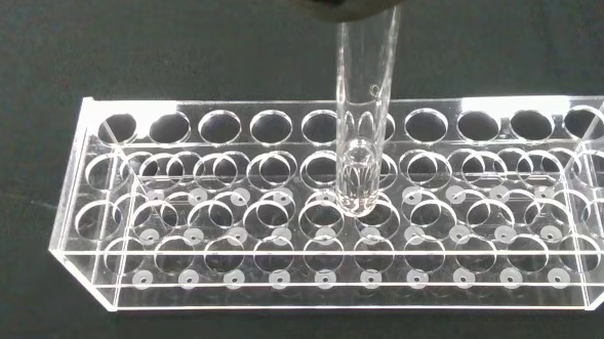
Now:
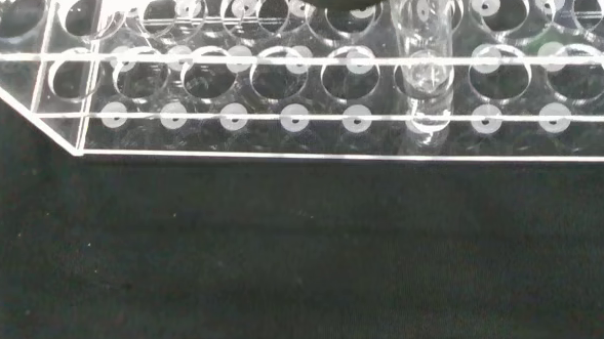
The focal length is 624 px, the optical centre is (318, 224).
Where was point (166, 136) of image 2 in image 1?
[182, 294]
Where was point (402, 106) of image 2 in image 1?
[356, 269]
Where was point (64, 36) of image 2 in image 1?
[114, 224]
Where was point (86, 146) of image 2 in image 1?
[119, 304]
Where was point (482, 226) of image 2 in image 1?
out of view
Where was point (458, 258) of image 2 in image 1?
out of view
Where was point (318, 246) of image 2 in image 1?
out of view
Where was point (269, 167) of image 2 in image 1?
[259, 316]
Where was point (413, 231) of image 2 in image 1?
out of view
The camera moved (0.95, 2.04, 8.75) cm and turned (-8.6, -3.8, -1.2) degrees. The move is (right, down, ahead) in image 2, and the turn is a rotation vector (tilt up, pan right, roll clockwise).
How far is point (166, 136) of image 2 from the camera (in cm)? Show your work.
In image 1: (182, 294)
Lens distortion: small
Without the rotation = (182, 294) rotated by (8.6, 3.8, 1.2) degrees = (225, 197)
Parallax in y = 197 - 136 = 61 px
Pixels from centre = 197 - 224 = -27 px
Depth = (focal length × move down - pixels from centre × move ahead) / parallax = (624 × 2.04 - (-27) × 8.75) / 61 = (1272.96 - (-236.25)) / 61 = 1509.21 / 61 = 24.7 cm
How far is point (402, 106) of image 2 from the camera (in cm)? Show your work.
In image 1: (356, 269)
Lens distortion: small
Without the rotation = (356, 269) rotated by (8.6, 3.8, 1.2) degrees = (398, 176)
Parallax in y = 176 - 106 = 70 px
Pixels from centre = 176 - 224 = -48 px
Depth = (focal length × move down - pixels from centre × move ahead) / parallax = (624 × 2.04 - (-48) × 8.75) / 70 = (1272.96 - (-420)) / 70 = 1692.96 / 70 = 24.2 cm
